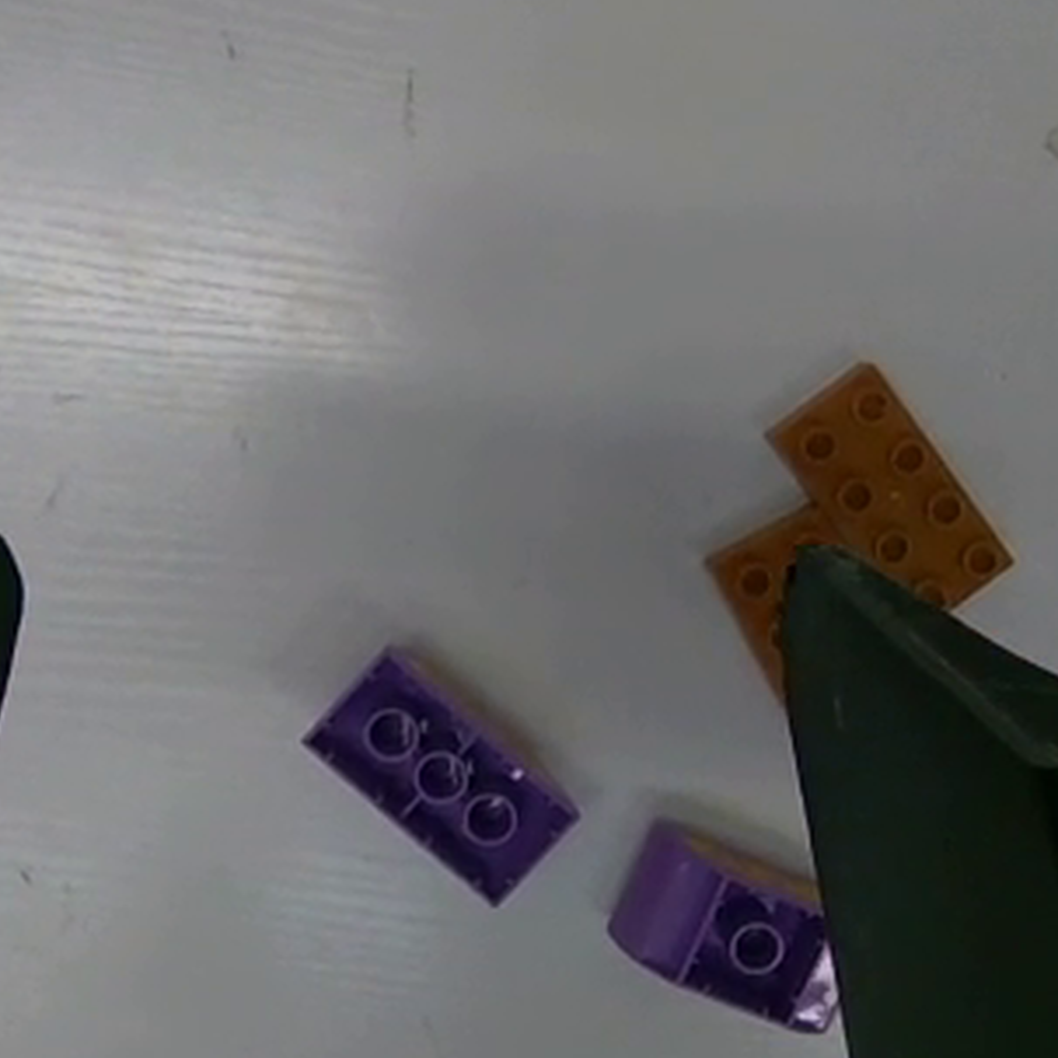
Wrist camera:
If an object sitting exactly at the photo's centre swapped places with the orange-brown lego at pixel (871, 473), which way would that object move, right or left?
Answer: right
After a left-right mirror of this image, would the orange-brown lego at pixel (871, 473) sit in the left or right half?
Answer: left
